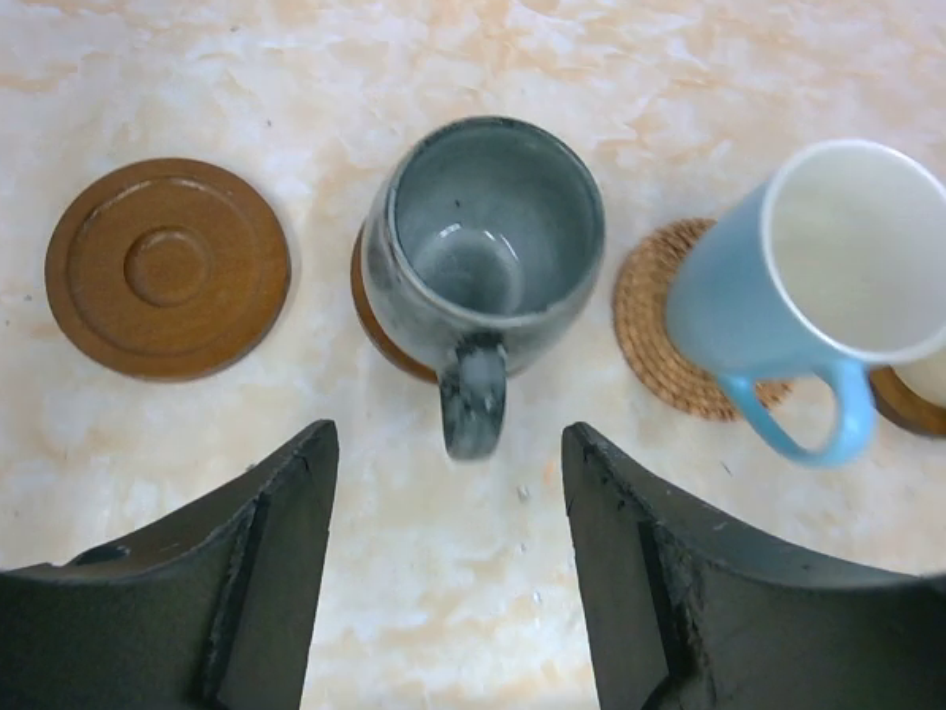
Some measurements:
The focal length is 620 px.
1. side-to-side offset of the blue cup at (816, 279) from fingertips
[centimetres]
It's 16.0 cm to the right.
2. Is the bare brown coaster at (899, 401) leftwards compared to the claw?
No
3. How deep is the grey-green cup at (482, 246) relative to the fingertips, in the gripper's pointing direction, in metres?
0.152 m along the approach axis.
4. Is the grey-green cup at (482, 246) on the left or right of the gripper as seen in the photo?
I'd say right.
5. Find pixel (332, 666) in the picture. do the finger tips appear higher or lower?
In the picture, the finger tips appear higher than pixel (332, 666).
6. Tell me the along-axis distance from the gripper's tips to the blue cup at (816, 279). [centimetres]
The blue cup at (816, 279) is 12.0 cm ahead.
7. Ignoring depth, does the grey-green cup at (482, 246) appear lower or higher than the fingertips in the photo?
The grey-green cup at (482, 246) is higher in the photo.
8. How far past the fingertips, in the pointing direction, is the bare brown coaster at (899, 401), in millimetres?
106 mm forward.
